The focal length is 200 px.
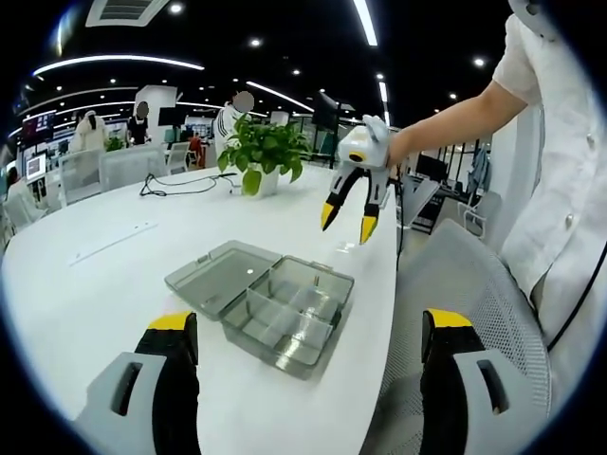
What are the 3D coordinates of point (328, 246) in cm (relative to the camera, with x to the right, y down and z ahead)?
(4.8, 4.8, 45.7)

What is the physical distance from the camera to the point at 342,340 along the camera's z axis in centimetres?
22.6

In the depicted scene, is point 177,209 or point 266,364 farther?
point 177,209

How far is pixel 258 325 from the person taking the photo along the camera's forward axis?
23.0cm

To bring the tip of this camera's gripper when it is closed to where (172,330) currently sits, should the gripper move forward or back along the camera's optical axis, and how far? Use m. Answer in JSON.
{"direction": "back", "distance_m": 0.049}

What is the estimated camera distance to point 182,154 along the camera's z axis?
2.334m

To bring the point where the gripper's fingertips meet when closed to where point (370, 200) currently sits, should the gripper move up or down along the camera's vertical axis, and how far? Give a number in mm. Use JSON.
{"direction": "up", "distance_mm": 100}

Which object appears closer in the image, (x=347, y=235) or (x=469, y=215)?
(x=347, y=235)

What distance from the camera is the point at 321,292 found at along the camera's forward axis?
303mm

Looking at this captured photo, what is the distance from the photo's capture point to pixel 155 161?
2.843ft

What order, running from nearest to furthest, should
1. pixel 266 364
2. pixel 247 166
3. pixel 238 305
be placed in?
1. pixel 266 364
2. pixel 238 305
3. pixel 247 166

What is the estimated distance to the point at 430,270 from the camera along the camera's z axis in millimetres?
298

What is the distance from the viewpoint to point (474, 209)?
71.99 inches

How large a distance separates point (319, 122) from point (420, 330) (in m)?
2.156

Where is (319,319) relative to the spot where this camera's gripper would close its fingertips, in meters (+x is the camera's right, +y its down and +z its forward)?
(0.013, 0.072, 0.140)

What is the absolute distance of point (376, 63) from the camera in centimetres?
282.2

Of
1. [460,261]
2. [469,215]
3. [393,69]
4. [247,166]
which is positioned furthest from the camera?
[393,69]

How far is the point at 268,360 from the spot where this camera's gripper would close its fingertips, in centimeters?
12.3

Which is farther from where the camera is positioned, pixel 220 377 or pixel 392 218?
pixel 392 218

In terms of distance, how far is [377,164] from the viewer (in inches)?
11.24

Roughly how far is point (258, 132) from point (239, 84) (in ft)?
16.864

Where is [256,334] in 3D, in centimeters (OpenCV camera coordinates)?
(-6.4, 13.4, 21.7)

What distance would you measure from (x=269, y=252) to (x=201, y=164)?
449.8 centimetres

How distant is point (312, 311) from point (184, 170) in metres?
3.069

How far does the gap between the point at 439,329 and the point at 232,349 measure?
8.39 inches

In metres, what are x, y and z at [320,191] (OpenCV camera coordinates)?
(0.059, -0.162, 0.936)

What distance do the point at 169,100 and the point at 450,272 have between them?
234.55 inches
